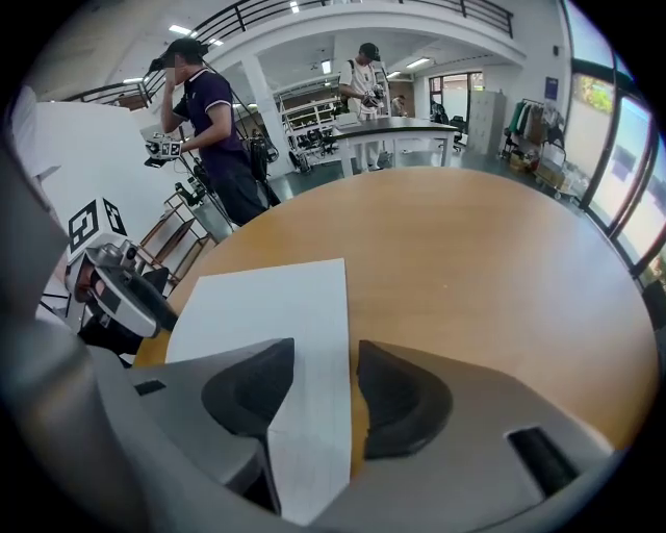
Between the notebook @ (x=282, y=302) and the surface at (x=261, y=260), the one more in the foreground is the notebook @ (x=282, y=302).
The distance of the surface at (x=275, y=125) from the notebook @ (x=282, y=302) is about 374.5 centimeters.
Seen from the camera, the surface at (x=362, y=142) lies at a depth of 78.7 centimeters.
The surface at (x=341, y=316) is at a depth of 13.6 centimeters.
Measured in 3D, the distance from the surface at (x=261, y=260) to the surface at (x=439, y=226) is 23.6 centimeters.
